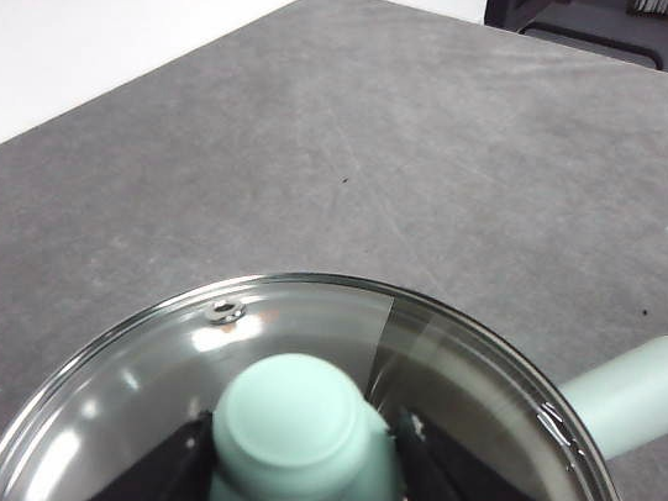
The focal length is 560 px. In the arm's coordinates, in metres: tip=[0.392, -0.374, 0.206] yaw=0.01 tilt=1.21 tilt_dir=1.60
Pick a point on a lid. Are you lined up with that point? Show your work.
Lid: pixel (159, 368)
Spot straight below the gripper: (312, 428)
Offset right in the image ≈ -0.048 m
Offset up in the image ≈ 0.041 m
Image right, in the arm's axes = (cos(yaw), sin(yaw)) = (cos(0.01), sin(0.01)) = (1.000, 0.010)
Image up, in the arm's axes = (-sin(yaw), cos(yaw)) = (-0.010, 1.000)
Move = offset right × image right + offset up × image up = -0.048 × (1.000, 0.010) + 0.041 × (-0.010, 1.000) = (-0.048, 0.041) m
New position = tip + move = (0.392, -0.374) + (-0.048, 0.041) = (0.344, -0.333) m
Length of the move = √((-0.048)² + 0.041²) = 0.063 m
Lined up (within 0.02 m)? 0.063 ≥ 0.02, so no
